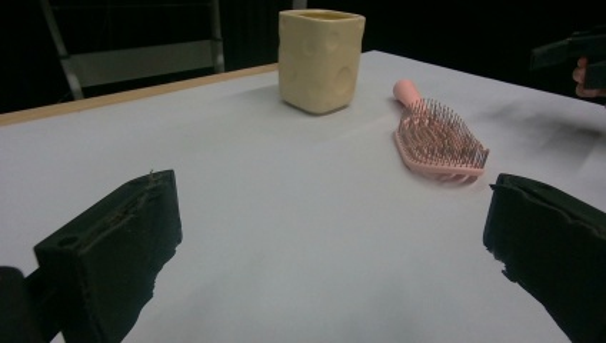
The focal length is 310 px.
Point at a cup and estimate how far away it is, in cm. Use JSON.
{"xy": [320, 32], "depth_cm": 33.0}
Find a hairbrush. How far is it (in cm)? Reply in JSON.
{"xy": [440, 149], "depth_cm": 30.8}
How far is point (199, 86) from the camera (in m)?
0.457
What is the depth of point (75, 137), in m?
0.310
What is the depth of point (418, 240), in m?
0.218
